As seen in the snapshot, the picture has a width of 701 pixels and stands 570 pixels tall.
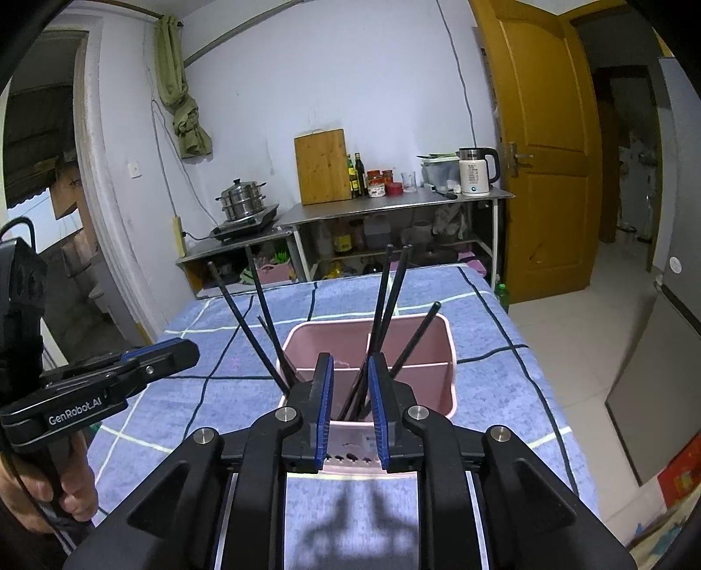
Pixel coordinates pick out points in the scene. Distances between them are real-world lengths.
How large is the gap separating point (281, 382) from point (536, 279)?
5.598 feet

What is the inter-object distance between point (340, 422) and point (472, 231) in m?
1.62

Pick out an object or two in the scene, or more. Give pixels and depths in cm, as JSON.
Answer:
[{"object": "holder", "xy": [438, 382], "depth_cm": 21.7}]

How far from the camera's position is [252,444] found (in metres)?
0.07

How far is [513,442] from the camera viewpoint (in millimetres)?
60

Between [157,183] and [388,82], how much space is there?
57.26 inches

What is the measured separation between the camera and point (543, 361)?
1048mm

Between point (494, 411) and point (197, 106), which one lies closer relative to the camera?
point (494, 411)

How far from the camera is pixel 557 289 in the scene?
4.654ft

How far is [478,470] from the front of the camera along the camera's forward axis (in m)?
0.06

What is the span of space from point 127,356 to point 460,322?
43.7 centimetres

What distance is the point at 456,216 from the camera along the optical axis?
55.85 inches

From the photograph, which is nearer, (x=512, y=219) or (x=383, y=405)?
(x=383, y=405)

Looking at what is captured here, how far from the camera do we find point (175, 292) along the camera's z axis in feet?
4.27

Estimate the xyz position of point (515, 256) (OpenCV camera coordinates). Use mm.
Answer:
(956, -220, 1323)

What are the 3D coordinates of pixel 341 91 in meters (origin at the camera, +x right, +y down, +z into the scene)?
(-0.038, -1.203, 1.268)

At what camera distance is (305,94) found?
50.39 inches

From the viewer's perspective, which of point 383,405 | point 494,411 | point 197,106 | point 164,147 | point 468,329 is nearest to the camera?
point 383,405
